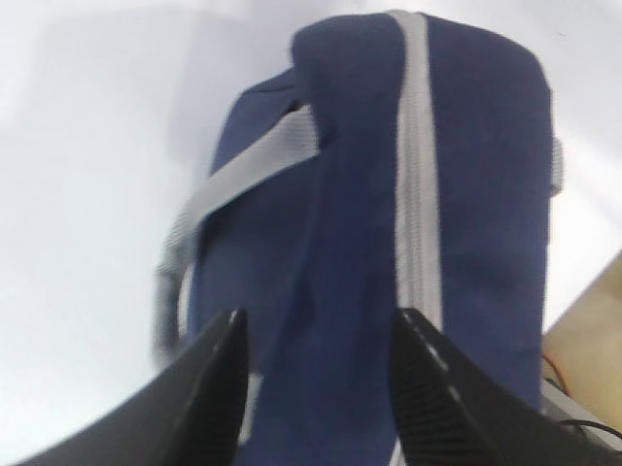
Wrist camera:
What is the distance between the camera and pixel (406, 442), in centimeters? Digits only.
10.4

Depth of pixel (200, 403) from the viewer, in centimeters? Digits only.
7.8

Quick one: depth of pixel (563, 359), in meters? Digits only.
1.163

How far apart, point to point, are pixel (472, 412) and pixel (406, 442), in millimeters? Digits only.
36

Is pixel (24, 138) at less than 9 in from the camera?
no

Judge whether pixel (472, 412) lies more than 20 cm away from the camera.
no

